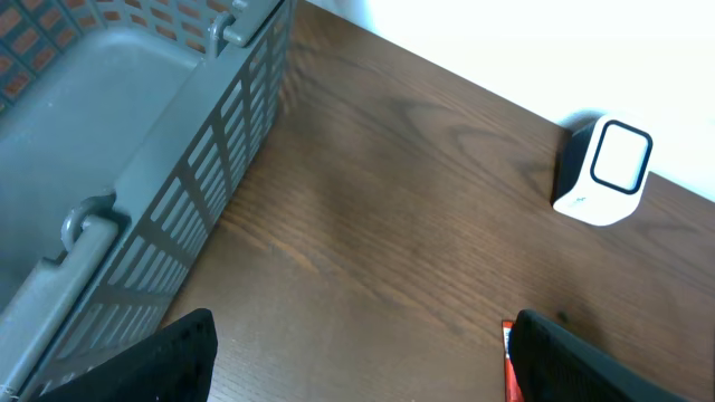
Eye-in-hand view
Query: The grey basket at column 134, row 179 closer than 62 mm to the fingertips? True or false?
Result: false
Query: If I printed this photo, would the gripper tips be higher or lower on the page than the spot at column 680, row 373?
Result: higher
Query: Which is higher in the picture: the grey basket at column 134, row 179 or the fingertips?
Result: the grey basket at column 134, row 179
